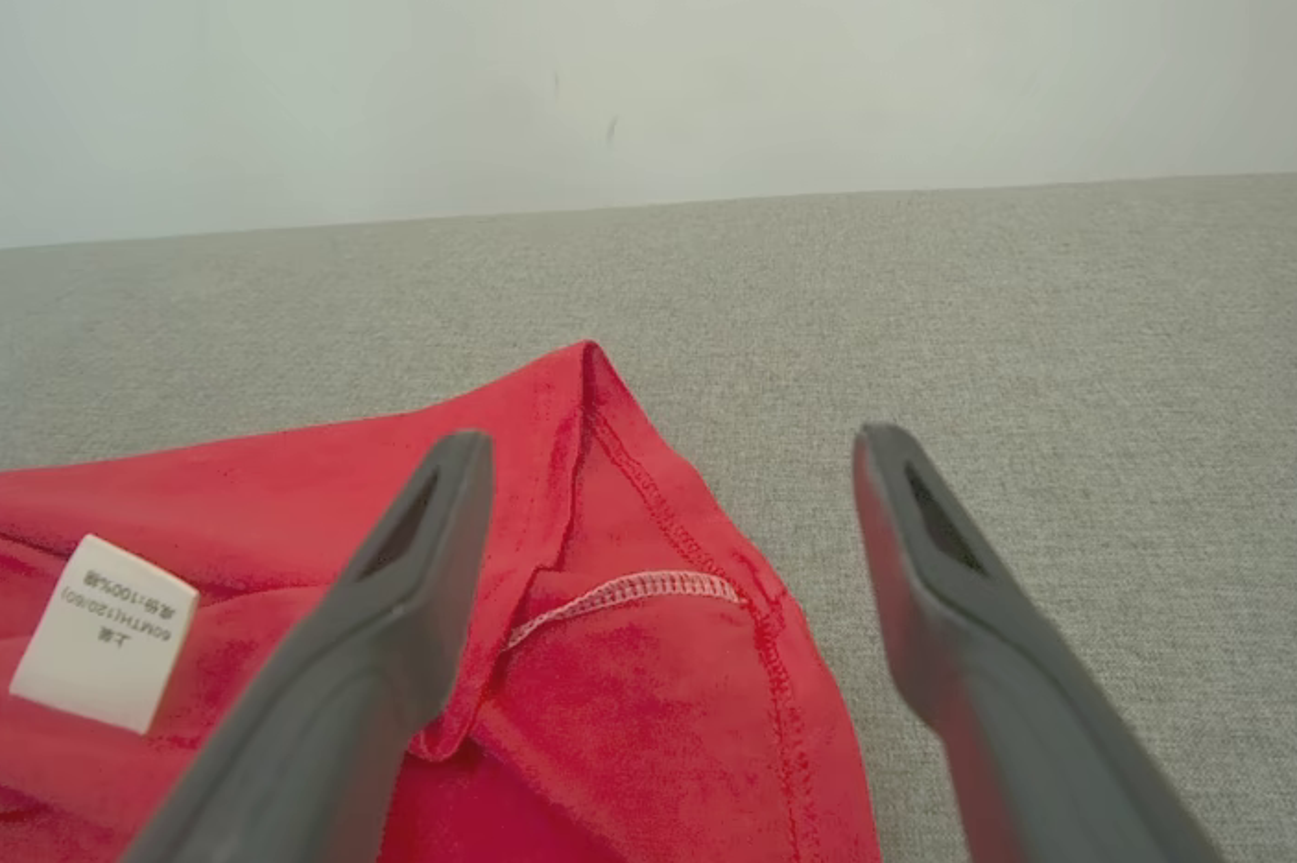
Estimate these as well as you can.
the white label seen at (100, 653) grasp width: 2.6 centimetres
